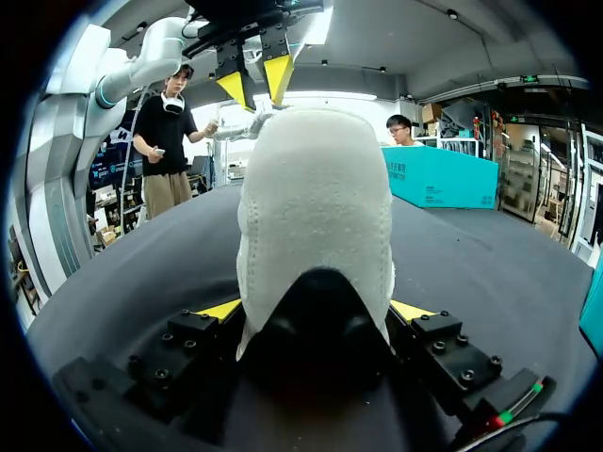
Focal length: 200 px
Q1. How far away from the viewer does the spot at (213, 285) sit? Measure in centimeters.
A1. 15.8 centimeters.

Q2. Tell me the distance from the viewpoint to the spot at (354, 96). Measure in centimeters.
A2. 410.1 centimeters.

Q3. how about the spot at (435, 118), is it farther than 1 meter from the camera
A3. Yes.

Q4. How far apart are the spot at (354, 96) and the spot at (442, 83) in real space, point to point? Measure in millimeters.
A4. 2254 millimeters.

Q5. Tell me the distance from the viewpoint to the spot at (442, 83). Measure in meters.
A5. 2.705 meters.

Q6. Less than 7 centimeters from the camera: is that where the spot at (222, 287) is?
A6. No.

